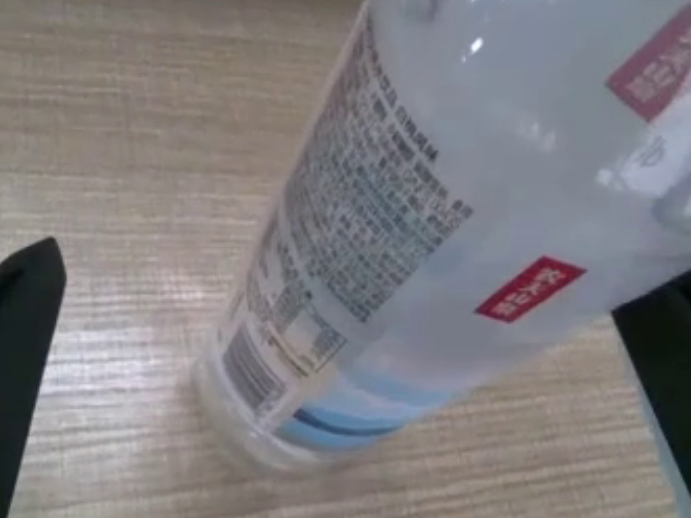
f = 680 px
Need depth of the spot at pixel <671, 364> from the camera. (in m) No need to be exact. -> roughly 0.10 metres
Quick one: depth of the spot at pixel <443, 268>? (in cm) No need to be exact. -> roughly 10 centimetres
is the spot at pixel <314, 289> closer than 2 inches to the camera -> no
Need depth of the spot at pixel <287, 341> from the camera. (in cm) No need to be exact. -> roughly 14 centimetres
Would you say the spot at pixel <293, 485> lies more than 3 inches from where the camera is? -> yes
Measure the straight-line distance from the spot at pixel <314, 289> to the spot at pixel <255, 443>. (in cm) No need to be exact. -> roughly 7 centimetres
